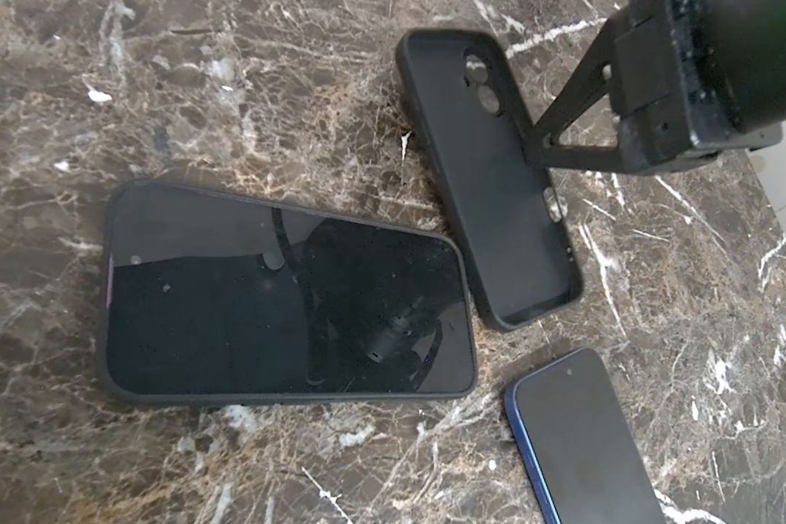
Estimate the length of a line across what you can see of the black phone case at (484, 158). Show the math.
True span ≈ 15.6 cm
Edge pixels: (439, 29), (539, 316)
Span in pixels = √((539 - 439)² + (316 - 29)²) = 304 px
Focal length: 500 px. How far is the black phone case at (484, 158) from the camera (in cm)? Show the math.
Depth = focal length · true span / span in pixels = 500 · 15.6 / 304 = 25.7 cm
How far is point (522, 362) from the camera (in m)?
0.253
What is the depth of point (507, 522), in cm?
21.9
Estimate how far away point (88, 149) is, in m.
0.177
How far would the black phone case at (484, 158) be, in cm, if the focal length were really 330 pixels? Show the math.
Depth = focal length · true span / span in pixels = 330 · 15.6 / 304 = 16.9 cm
